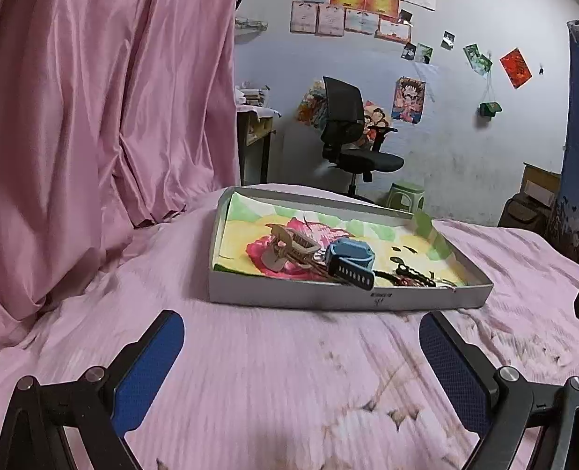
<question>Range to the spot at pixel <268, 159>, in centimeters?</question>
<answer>about 212.6 centimeters</answer>
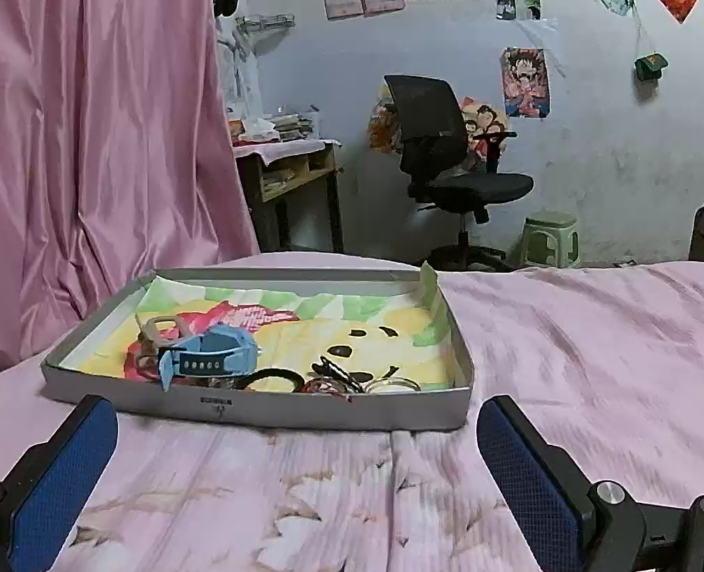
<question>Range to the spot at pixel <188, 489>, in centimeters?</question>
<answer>about 22.4 centimeters</answer>
